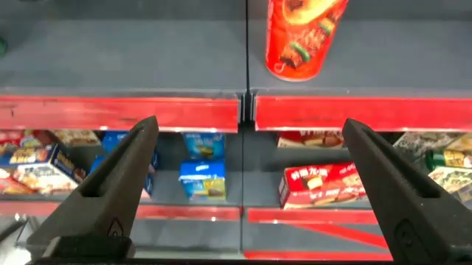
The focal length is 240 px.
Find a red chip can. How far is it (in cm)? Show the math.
Pixel: (302, 19)
Edges: (266, 38), (331, 41)
Size in pixels = sqrt((331 - 266)**2 + (41 - 38)**2) = 65 px
Real size ~ 6.4 cm
Distance = focal length * real size / size in pixels = 240 * 6.4 / 65 = 23.6 cm
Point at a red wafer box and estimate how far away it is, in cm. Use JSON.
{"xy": [315, 185], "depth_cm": 53.2}
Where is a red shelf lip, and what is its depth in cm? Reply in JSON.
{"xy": [187, 114], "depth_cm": 27.6}
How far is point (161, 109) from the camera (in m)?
0.27
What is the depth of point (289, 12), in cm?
21.5
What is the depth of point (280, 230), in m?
0.84
